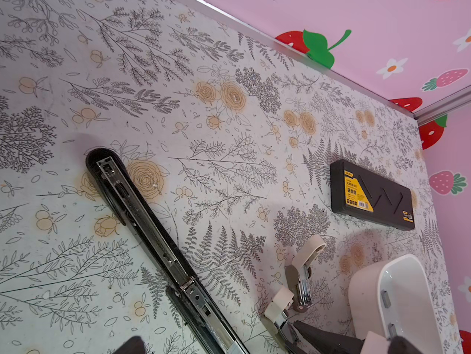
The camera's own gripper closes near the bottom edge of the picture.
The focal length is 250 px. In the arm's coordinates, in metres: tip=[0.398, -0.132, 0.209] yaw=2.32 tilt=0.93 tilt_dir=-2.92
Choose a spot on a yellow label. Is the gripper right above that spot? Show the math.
Yellow label: at (357, 200)
Spot straight below the gripper: (156, 313)
Offset right in the image ≈ 0.310 m
Offset up in the image ≈ 0.160 m
Image right, in the arm's axes = (cos(yaw), sin(yaw)) = (cos(2.32), sin(2.32)) = (-0.681, 0.732)
Image up, in the arm's axes = (-sin(yaw), cos(yaw)) = (-0.732, -0.681)
Move = offset right × image right + offset up × image up = 0.310 × (-0.681, 0.732) + 0.160 × (-0.732, -0.681) = (-0.328, 0.118) m
Goal = tip + move = (0.398, -0.132) + (-0.328, 0.118) = (0.070, -0.014) m
Length of the move = √((-0.328)² + 0.118²) = 0.349 m
Lined up (within 0.02 m)? 0.349 ≥ 0.02, so no
